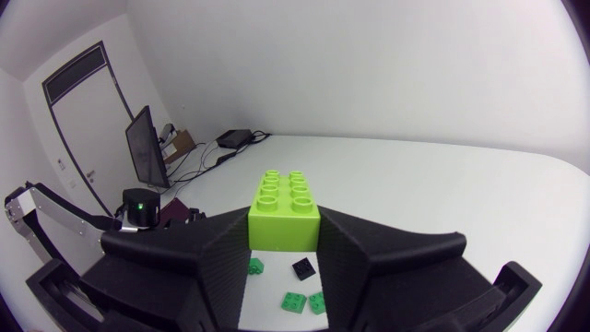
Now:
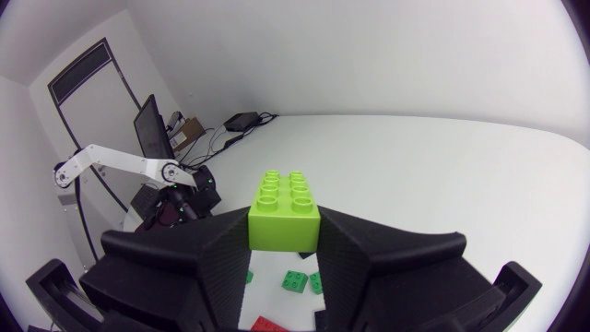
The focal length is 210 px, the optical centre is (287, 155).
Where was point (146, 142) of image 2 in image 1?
[136, 152]
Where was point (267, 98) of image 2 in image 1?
[262, 116]
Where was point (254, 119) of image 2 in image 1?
[247, 137]
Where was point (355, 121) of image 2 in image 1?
[350, 143]
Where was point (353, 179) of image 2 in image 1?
[349, 202]
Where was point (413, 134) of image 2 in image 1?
[408, 158]
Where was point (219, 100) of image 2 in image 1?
[212, 114]
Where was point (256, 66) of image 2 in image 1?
[253, 84]
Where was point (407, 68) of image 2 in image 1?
[405, 93]
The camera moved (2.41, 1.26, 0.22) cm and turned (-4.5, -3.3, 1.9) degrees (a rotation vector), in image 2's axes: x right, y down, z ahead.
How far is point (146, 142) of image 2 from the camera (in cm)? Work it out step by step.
Same point in image 1: (136, 152)
Lens distortion: too large to triangulate
Depth by eye: about 107.5 cm
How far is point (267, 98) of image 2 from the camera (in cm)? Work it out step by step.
Same point in image 1: (262, 116)
Lens distortion: small
Without the rotation = (262, 116) rotated by (4.5, 3.3, -1.9) degrees = (272, 100)
Shift in x = 272 - 267 = 5 px, too small to triangulate
Depth by eye: about 102.5 cm
